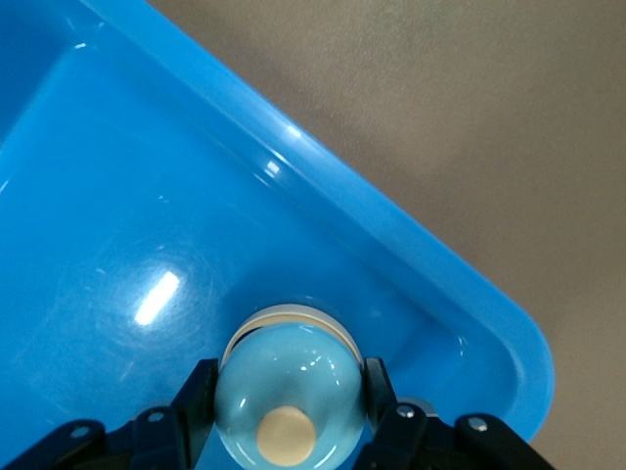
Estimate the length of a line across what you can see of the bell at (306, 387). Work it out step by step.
Physical size ≈ 5.3 cm
Endpoints: (216, 387), (365, 387)
Size in pixels = 365 - 216 = 149 px
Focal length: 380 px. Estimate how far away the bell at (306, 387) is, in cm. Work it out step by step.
Distance = focal length * physical size / size in pixels = 380 * 5.3 / 149 = 13.5 cm
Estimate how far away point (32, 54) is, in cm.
14.7
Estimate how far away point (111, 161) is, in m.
0.160
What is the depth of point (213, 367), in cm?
14.8
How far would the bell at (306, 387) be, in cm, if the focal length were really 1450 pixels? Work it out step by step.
Distance = focal length * physical size / size in pixels = 1450 * 5.3 / 149 = 51.6 cm
